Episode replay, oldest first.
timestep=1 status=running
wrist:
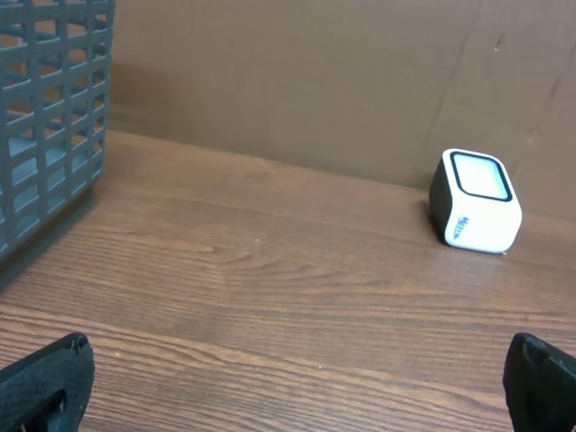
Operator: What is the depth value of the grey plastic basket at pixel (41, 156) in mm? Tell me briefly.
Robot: Depth: 291 millimeters.
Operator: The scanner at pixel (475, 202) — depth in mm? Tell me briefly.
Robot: Around 463 millimeters.
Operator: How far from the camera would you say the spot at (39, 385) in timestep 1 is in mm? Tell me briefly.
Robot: 75 millimeters or so.
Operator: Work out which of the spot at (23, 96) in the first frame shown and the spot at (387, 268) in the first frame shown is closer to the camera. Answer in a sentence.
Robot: The closer one is the spot at (23, 96) in the first frame shown.
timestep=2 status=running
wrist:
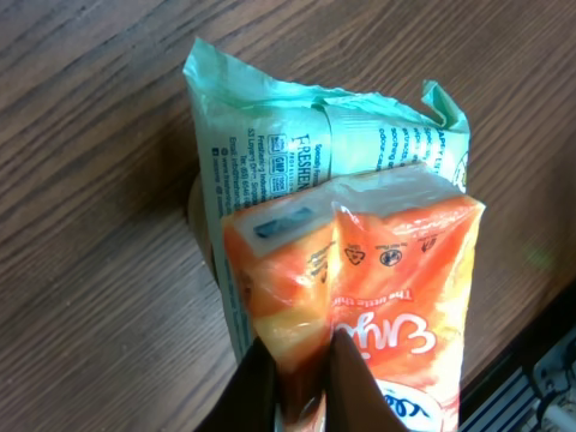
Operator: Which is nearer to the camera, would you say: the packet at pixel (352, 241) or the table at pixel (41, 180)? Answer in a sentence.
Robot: The nearer one is the packet.
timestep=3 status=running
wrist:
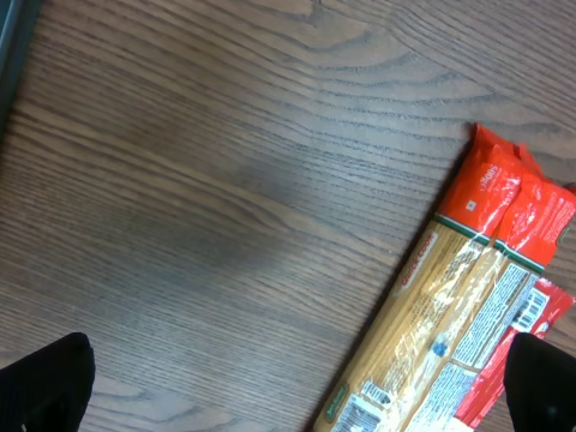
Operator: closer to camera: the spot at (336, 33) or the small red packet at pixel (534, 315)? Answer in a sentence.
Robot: Pretty sure it's the spot at (336, 33).
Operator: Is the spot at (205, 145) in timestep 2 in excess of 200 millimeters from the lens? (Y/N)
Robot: N
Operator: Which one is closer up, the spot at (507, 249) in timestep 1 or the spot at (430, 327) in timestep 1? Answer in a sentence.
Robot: It's the spot at (430, 327) in timestep 1.
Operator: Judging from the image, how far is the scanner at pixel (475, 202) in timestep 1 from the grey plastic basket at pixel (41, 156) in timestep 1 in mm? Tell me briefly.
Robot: About 445 millimeters.
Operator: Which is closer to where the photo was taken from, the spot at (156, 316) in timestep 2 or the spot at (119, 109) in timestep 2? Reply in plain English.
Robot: The spot at (119, 109) in timestep 2, by the look of it.
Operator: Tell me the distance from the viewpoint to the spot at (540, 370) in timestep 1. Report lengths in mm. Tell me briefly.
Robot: Approximately 77 millimeters.
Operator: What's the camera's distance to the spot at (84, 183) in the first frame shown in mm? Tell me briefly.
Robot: Estimated at 383 millimeters.
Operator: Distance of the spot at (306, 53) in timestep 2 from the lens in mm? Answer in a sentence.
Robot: The camera is 192 millimeters from the spot at (306, 53) in timestep 2.
